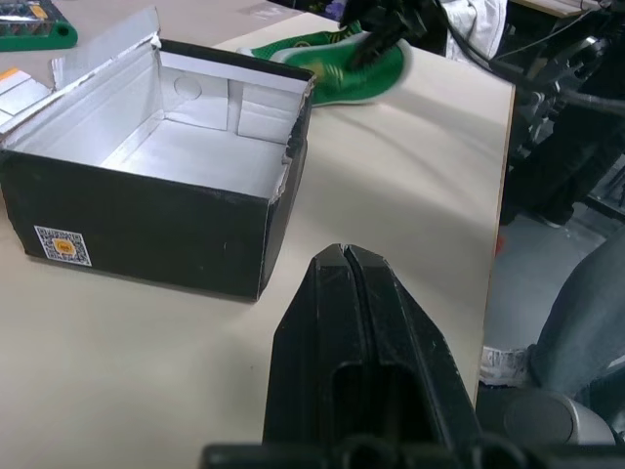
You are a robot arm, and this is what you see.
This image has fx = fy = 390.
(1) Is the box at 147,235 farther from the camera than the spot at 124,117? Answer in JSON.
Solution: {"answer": false}
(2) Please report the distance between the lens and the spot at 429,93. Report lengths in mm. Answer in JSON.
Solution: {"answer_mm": 501}
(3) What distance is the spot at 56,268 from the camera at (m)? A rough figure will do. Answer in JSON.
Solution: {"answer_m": 0.21}
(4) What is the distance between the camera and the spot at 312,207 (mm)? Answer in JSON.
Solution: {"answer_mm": 282}
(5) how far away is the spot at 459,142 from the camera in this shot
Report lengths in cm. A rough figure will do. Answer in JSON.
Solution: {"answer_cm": 41}
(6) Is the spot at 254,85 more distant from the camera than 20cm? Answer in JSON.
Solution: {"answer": true}
